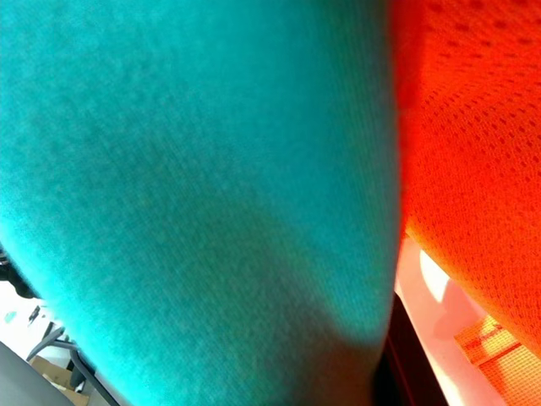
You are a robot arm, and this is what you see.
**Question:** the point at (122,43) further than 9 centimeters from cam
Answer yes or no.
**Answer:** No.

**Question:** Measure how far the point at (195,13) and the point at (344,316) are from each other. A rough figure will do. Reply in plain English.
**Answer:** The segment joining the point at (195,13) and the point at (344,316) has a length of 5 centimeters.

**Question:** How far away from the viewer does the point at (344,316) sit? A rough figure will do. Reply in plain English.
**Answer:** From the viewpoint of this photo, the point at (344,316) is 6 centimeters away.

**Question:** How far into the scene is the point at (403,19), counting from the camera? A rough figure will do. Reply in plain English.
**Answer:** The point at (403,19) appears at a camera distance of 5 centimeters.

